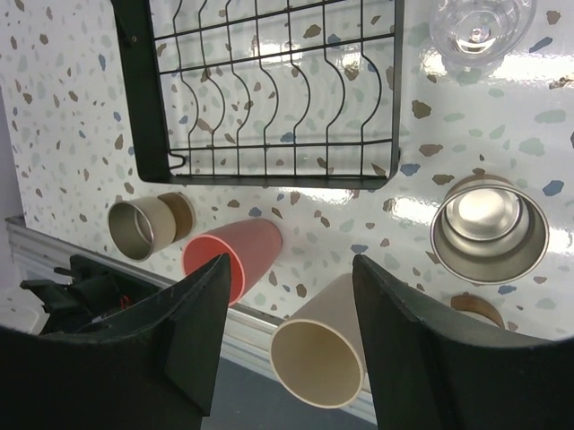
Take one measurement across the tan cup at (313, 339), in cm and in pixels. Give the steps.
True size: about 9.2 cm
Opposite edges: (308, 302), (325, 408)
Apparent size = sqrt((325 - 308)^2 + (408 - 302)^2) = 107 px
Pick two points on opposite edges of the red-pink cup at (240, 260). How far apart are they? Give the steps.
True size: about 7.1 cm
Opposite edges: (210, 230), (259, 279)
Apparent size = sqrt((259 - 210)^2 + (279 - 230)^2) = 69 px
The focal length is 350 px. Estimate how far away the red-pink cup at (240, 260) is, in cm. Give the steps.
Depth = focal length * true size / apparent size = 350 * 7.1 / 69 = 36.0 cm
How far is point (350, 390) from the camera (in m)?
0.299
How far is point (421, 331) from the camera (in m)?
0.071
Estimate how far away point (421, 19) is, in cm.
30.9
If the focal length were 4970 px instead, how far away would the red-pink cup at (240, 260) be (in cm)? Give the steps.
Depth = focal length * true size / apparent size = 4970 * 7.1 / 69 = 511.4 cm
